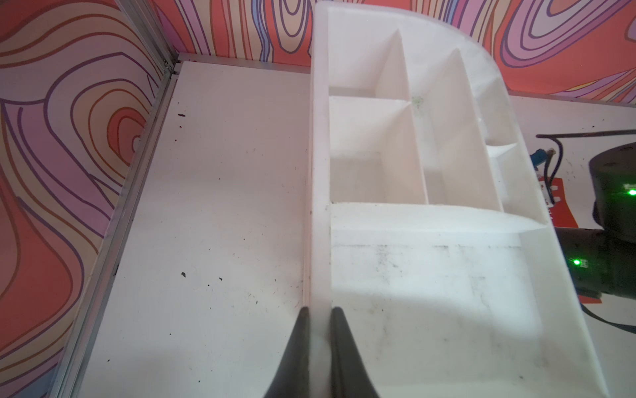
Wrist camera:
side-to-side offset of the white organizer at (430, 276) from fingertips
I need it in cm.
Right: 7.7 cm

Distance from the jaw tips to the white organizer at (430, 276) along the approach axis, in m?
0.052 m

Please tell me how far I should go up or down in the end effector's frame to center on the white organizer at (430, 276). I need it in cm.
Down: 2.8 cm

